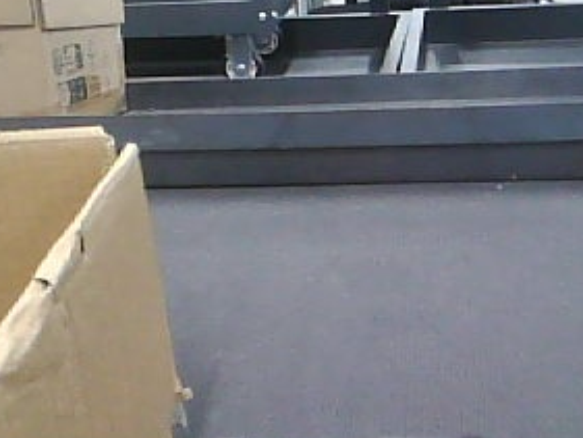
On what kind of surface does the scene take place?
A plain grey floor

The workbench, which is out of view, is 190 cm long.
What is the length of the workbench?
190 cm

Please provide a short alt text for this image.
An open cardboard box stands on a grey floor in front of a dark metal frame, with more cardboard behind it.

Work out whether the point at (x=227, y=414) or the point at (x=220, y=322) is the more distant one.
The point at (x=220, y=322)

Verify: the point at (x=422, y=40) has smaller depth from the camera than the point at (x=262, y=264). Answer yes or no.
No

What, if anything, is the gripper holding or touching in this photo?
No gripper is visible in the photo, and nothing is seen being held.

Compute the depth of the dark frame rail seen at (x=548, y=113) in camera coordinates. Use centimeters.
93.2cm

